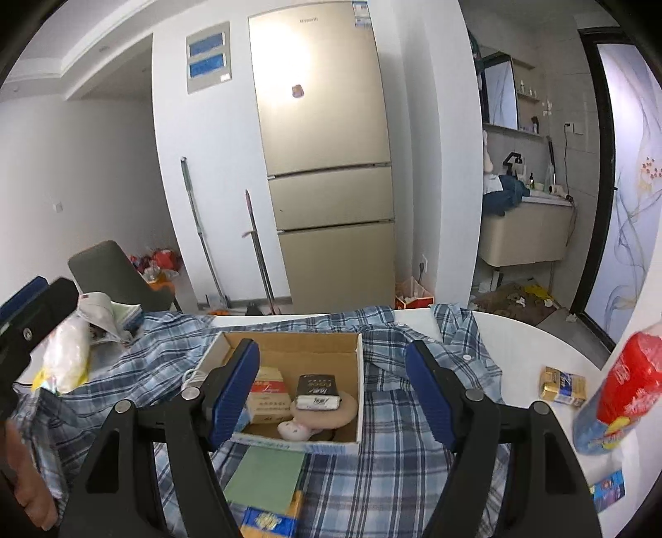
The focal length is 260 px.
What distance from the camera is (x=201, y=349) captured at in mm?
422

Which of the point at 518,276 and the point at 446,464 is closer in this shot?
the point at 446,464

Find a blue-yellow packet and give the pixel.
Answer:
(269, 519)

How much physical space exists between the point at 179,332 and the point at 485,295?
6.317 ft

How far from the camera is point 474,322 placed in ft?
1.277

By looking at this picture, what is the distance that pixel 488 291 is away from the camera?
1716 millimetres

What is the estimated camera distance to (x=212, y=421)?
64mm

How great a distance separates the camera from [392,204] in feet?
3.411

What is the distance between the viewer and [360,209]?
1055mm

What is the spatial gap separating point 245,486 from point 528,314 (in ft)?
6.322

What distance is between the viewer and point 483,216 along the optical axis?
118.0 centimetres

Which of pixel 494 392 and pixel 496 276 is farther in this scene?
pixel 496 276

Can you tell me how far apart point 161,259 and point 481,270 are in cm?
321.8

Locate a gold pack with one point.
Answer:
(562, 386)

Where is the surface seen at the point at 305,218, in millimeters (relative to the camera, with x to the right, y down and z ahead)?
(-108, -251, 1080)

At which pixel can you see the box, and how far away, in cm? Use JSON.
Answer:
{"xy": [289, 352], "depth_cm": 40.8}

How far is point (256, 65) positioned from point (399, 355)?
1.144m

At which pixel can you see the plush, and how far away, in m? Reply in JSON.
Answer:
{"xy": [295, 431], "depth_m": 0.254}

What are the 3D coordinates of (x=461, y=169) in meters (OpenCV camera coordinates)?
(0.623, -0.508, 1.014)

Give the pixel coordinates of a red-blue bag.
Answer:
[621, 397]

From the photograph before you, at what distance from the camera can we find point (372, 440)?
25.9cm

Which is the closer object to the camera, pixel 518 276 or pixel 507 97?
pixel 507 97
